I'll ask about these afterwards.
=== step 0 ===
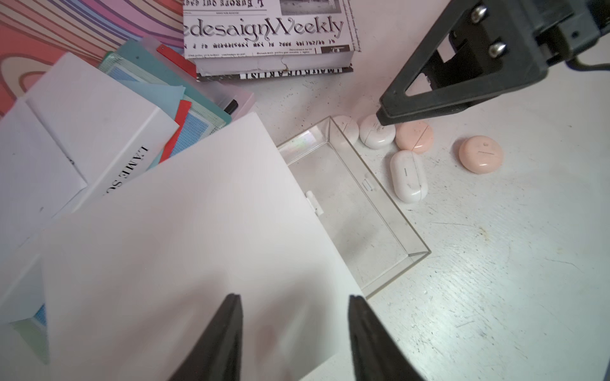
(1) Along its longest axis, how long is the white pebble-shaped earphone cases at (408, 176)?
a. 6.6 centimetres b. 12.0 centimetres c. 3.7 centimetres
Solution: a.
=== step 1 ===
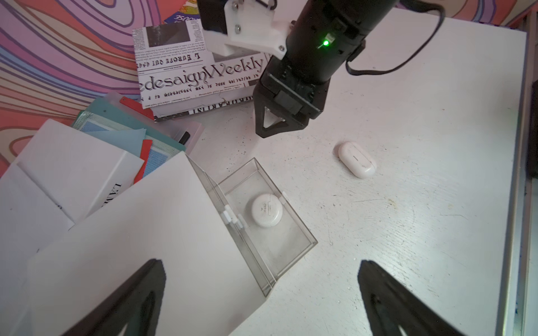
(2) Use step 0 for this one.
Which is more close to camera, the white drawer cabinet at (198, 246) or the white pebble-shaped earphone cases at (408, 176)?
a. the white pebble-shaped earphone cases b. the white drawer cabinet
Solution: b.
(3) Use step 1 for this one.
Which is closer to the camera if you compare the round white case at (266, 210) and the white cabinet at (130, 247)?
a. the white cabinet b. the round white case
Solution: a.
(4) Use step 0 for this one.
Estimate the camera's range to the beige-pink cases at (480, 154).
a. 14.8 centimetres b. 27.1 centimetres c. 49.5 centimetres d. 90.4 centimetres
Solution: b.
